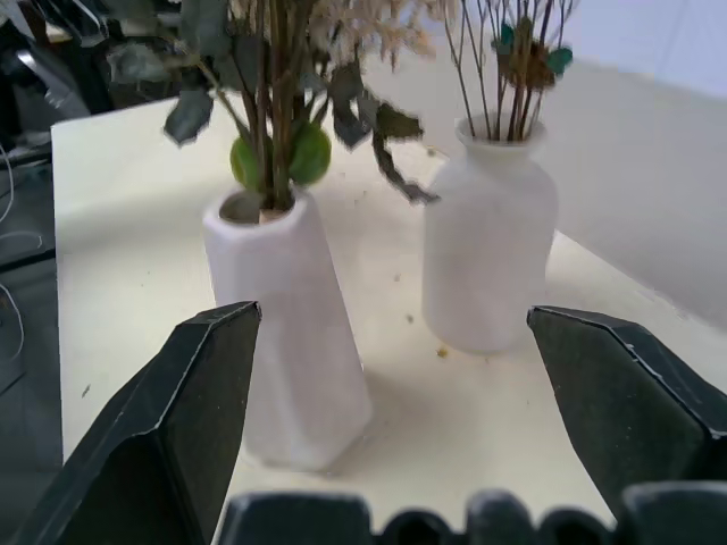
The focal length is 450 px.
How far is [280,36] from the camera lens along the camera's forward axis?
0.539ft

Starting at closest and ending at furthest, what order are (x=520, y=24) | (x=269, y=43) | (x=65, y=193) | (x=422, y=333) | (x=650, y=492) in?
(x=650, y=492), (x=269, y=43), (x=520, y=24), (x=422, y=333), (x=65, y=193)

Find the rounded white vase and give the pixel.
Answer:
(491,256)

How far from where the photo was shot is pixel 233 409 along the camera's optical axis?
8.2 centimetres

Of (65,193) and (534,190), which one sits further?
(65,193)

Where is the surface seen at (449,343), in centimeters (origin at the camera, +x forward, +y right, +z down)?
(33.1, 6.7, 5.3)

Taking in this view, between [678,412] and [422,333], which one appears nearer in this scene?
[678,412]

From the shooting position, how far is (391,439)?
10.74 inches

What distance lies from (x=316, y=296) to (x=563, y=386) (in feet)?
0.435

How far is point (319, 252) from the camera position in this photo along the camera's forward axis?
0.669ft

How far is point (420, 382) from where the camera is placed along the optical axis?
0.310m

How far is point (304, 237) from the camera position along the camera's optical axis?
193 millimetres

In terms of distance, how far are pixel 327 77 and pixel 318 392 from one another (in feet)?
0.485

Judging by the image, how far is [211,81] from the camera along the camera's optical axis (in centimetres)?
17.4

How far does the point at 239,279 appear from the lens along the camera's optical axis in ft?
0.617

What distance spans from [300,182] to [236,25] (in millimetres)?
66

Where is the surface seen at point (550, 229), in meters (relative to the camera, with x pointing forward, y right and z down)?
(0.287, 0.123, -0.026)

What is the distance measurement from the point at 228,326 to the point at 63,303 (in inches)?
14.74
